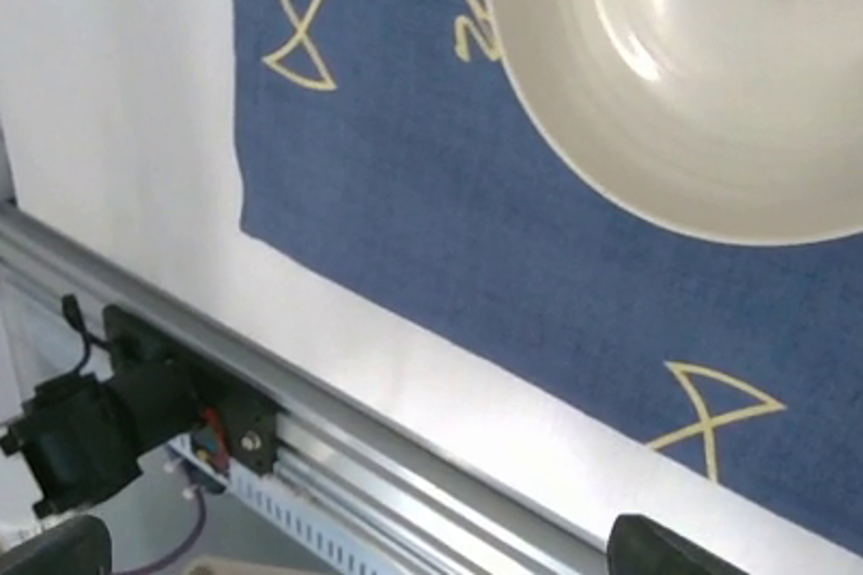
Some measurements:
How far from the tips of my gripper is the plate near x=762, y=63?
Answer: 231 millimeters
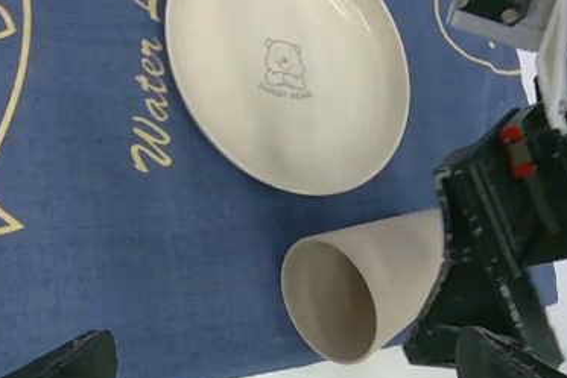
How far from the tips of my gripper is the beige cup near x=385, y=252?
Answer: 229 millimeters
